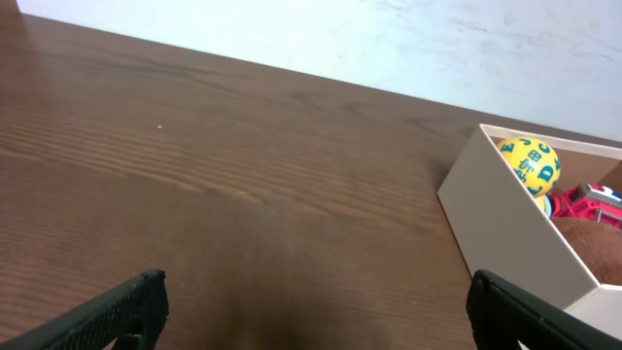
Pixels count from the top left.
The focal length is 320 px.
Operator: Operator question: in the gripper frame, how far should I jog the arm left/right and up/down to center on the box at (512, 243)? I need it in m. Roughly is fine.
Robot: 0.16 m right; 0.09 m down.
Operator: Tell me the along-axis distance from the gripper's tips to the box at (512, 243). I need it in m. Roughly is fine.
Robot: 0.13 m.
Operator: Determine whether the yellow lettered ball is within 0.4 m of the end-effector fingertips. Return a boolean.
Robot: True
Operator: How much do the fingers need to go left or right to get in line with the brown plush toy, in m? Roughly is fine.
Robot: 0.22 m right.
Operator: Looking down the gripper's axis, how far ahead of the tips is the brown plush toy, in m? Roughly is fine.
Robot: 0.13 m.
